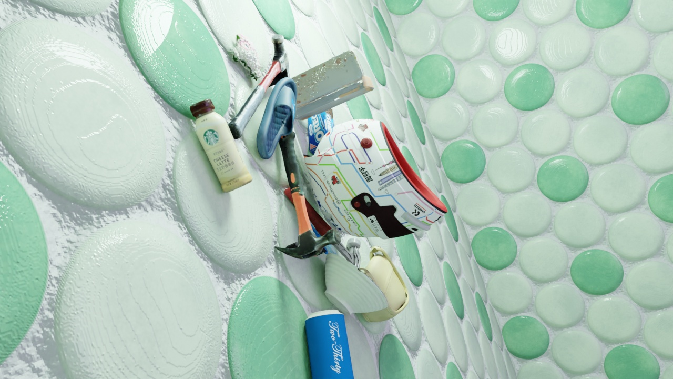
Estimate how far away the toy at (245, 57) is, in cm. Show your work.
Edges: (234, 42), (264, 73)
Actual size ≈ 9.8 cm
Size in pixels = √((264 - 234)² + (73 - 42)²) = 43 px
Focal length ≈ 480 px
Depth = focal length · actual size / size in pixels = 480 · 9.8 / 43 = 109.4 cm
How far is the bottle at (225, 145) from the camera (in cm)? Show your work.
Edges: (199, 101), (239, 187)
Actual size ≈ 16.8 cm
Size in pixels = √((239 - 199)² + (187 - 101)²) = 95 px
Depth = focal length · actual size / size in pixels = 480 · 16.8 / 95 = 84.9 cm
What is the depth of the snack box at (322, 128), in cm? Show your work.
Edges: (330, 109), (310, 154)
Actual size ≈ 13.6 cm
Size in pixels = √((330 - 310)² + (154 - 109)²) = 49 px
Depth = focal length · actual size / size in pixels = 480 · 13.6 / 49 = 133.2 cm
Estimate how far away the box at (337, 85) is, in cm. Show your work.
Edges: (295, 117), (372, 83)
Actual size ≈ 21.2 cm
Size in pixels = √((372 - 295)² + (117 - 83)²) = 84 px
Depth = focal length · actual size / size in pixels = 480 · 21.2 / 84 = 121.1 cm
